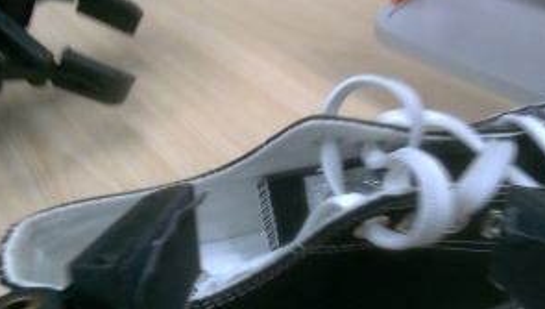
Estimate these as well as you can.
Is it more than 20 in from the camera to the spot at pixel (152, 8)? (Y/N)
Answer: N.
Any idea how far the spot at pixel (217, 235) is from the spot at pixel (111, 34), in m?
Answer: Estimated: 0.253 m.
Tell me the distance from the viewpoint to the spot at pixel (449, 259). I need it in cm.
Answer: Estimated at 11.6 cm.
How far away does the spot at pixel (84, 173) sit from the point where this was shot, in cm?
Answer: 25.6 cm or so.
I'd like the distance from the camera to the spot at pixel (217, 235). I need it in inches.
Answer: Estimated at 7.3 in.
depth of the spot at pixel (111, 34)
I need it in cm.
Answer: Somewhere near 36.5 cm.
